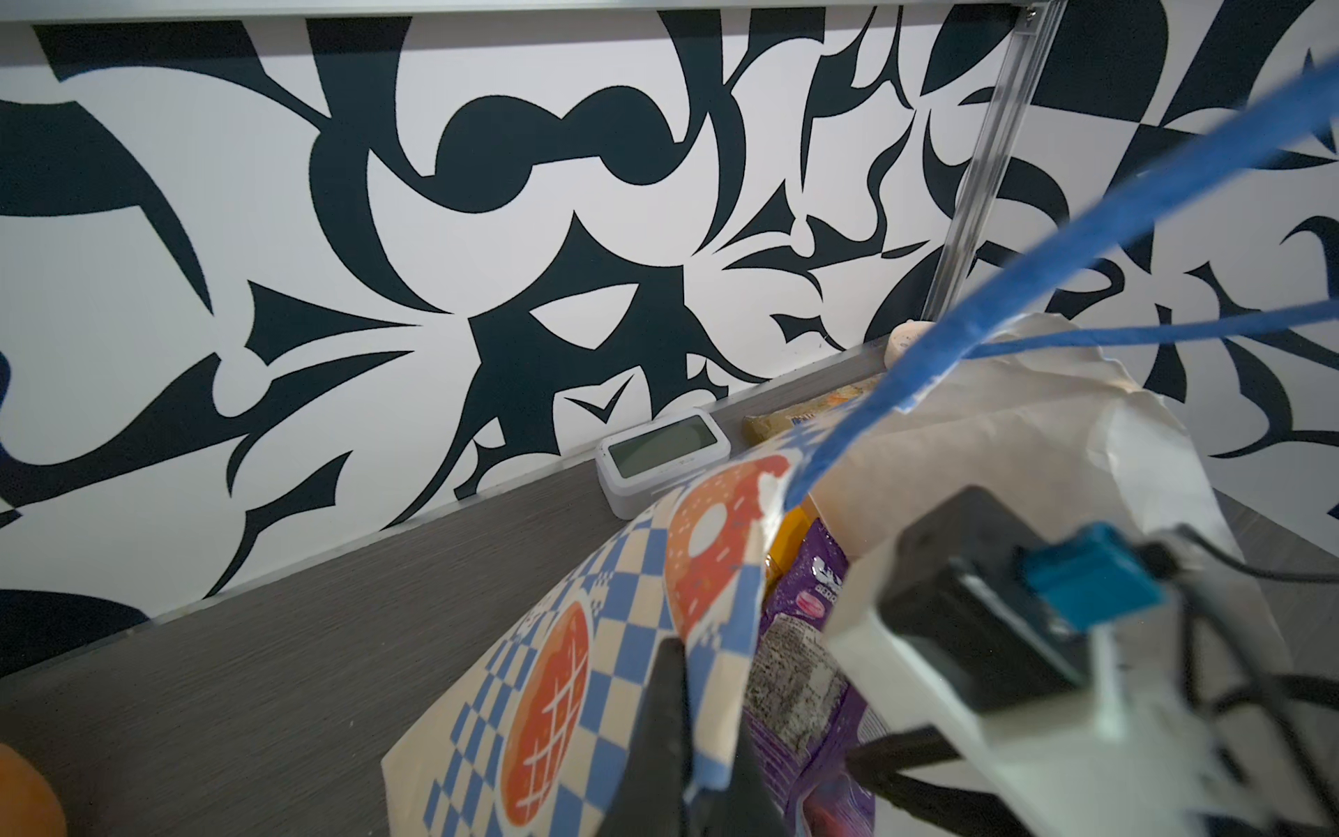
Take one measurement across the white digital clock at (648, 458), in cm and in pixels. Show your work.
Real size ~ 14.2 cm
Edges: (602, 488), (712, 419)
Apparent size = sqrt((712 - 602)**2 + (488 - 419)**2) = 130 px
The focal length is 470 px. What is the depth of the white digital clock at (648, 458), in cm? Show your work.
Distance from the camera = focal length * real size / apparent size = 470 * 14.2 / 130 = 51.3 cm
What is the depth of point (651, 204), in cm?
48.3
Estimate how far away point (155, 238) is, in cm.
31.3
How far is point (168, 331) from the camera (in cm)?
34.0
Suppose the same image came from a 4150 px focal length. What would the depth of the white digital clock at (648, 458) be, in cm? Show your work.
Distance from the camera = focal length * real size / apparent size = 4150 * 14.2 / 130 = 453.3 cm
